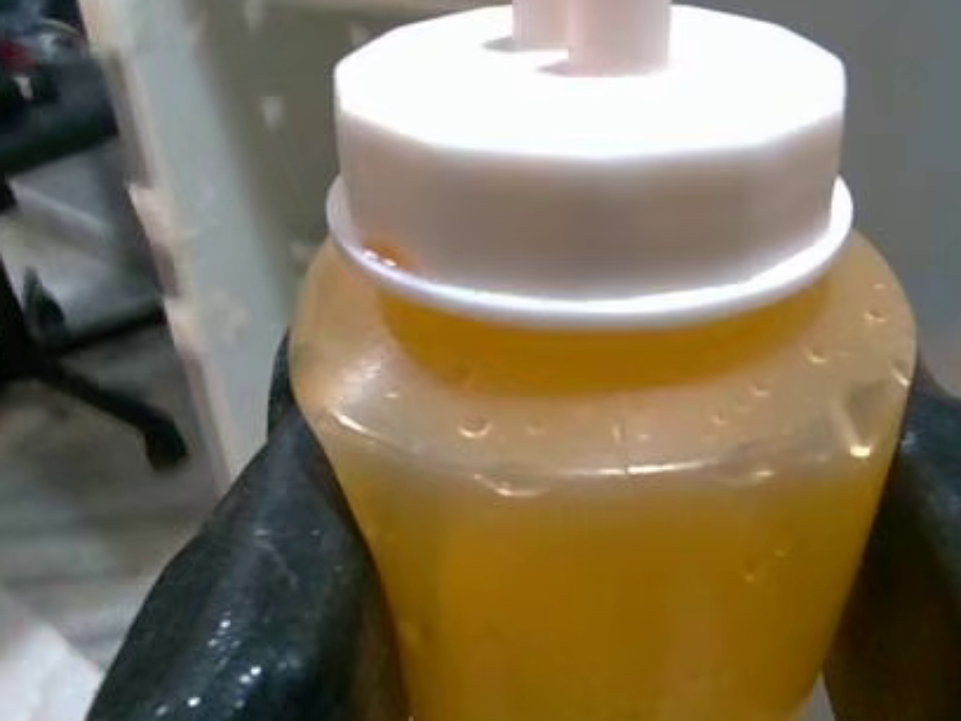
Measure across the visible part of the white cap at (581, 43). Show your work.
True size ≈ 3.2 cm
Opposite edges: (372, 43), (811, 43)
Apparent size = 811 - 372 = 439 px
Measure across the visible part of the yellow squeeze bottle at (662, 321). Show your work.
True size ≈ 4.4 cm
Opposite edges: (297, 321), (910, 321)
Apparent size = 910 - 297 = 613 px
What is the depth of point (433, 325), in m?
0.061
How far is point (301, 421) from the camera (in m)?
0.066
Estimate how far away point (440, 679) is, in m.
0.067
